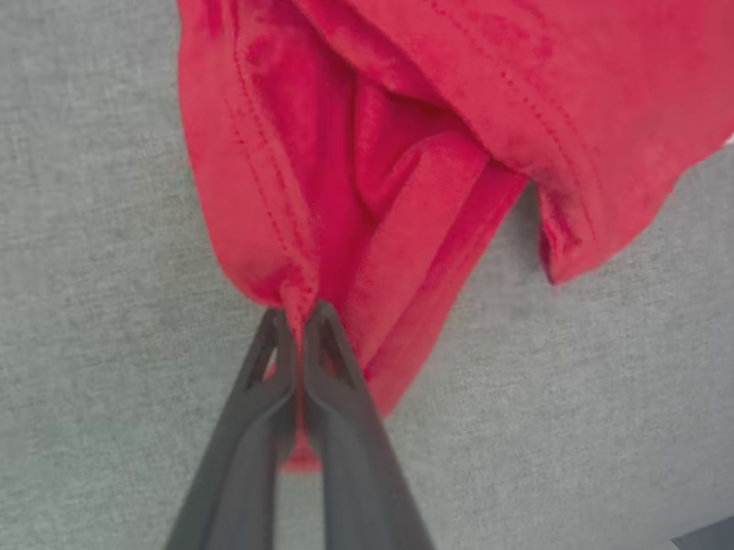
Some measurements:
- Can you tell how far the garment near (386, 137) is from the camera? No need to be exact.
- About 14 centimetres
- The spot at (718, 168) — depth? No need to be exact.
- About 18 centimetres
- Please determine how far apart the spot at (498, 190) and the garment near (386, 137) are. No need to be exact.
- About 4 centimetres
